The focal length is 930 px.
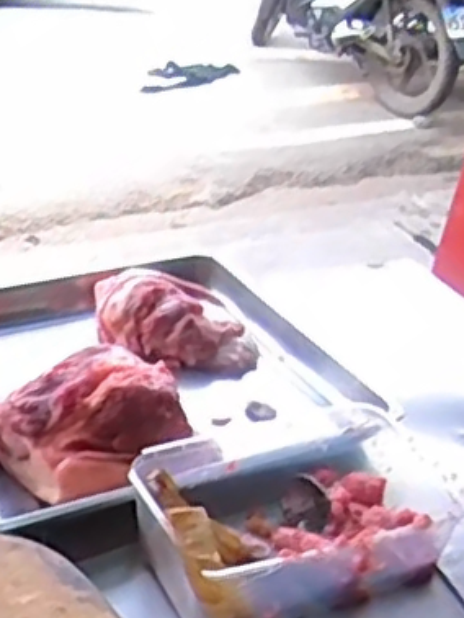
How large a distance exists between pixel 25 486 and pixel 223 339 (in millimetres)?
314

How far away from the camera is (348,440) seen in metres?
0.875

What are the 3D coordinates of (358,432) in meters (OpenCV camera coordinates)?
(0.112, 0.112, 0.873)

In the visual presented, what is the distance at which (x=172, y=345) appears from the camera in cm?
102.9

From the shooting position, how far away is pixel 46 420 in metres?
0.816

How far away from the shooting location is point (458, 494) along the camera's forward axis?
31.22 inches

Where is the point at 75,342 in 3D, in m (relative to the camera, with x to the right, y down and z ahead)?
(-0.188, 0.040, 1.110)

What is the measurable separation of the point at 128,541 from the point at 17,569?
0.575 ft

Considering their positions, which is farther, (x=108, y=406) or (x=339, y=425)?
(x=339, y=425)

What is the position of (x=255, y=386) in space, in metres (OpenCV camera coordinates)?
(0.023, 0.084, 1.026)

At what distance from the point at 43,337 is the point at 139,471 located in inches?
15.64

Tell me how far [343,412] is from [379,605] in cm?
22.4

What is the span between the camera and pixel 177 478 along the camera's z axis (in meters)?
0.806

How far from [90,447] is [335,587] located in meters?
0.236

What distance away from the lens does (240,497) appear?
829 millimetres

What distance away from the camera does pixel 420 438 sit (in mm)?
989

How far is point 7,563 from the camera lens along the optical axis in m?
0.635

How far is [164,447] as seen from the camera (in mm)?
782

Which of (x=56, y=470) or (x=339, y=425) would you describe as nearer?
(x=56, y=470)

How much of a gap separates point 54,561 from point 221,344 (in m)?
0.445
